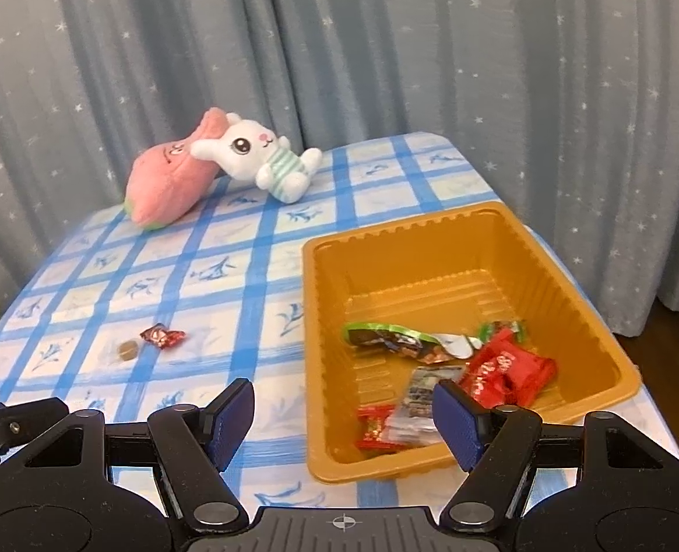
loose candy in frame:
yes
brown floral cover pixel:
no brown floral cover in this image
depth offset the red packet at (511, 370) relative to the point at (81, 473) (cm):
25.2
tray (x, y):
(461, 230)
